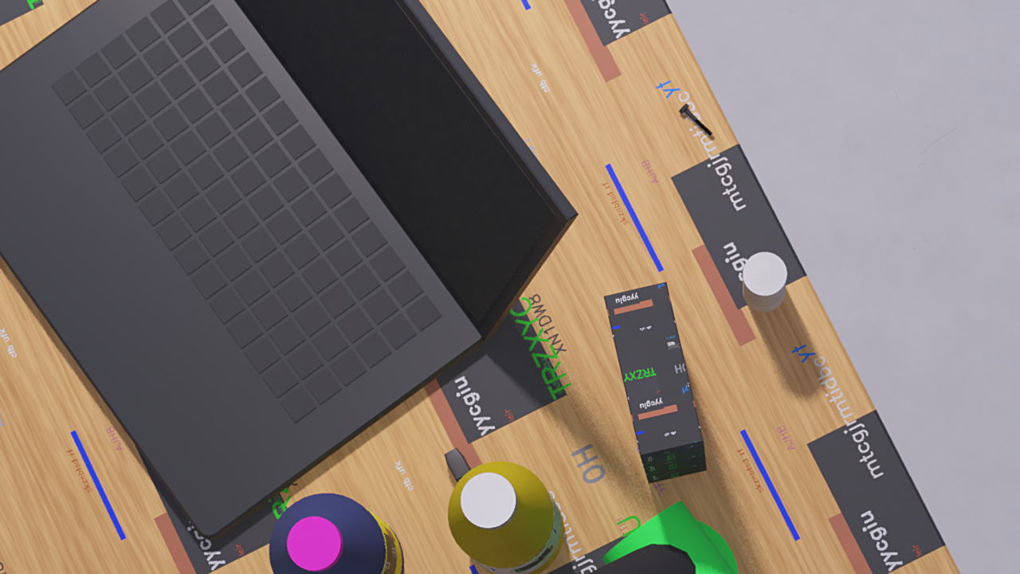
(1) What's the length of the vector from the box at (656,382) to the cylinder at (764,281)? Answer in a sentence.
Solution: They're about 0.14 m apart.
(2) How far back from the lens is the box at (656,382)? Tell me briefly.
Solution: 1.94 m, roughly.
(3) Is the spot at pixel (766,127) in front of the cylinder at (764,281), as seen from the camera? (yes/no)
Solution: No
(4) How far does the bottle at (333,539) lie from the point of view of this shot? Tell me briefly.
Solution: 1.94 m from the camera.
